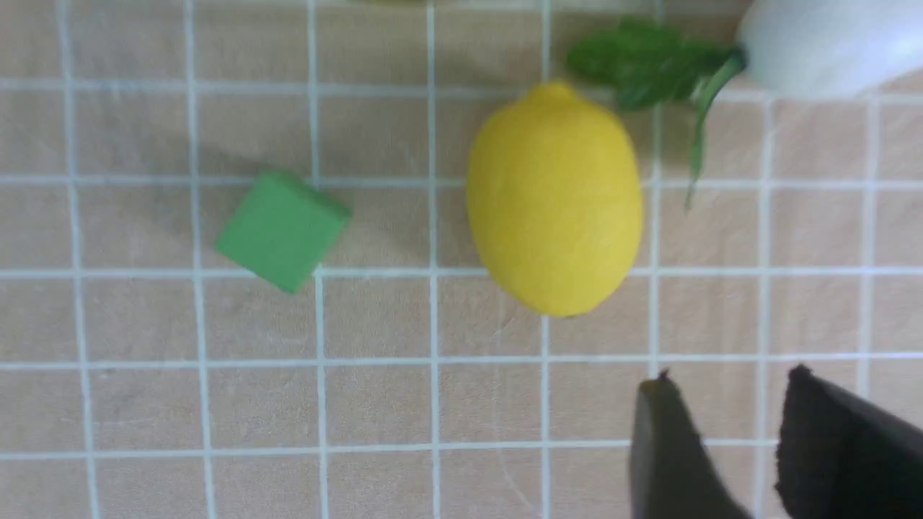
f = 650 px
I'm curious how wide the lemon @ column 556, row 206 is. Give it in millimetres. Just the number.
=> 63
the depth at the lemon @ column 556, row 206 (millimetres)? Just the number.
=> 224
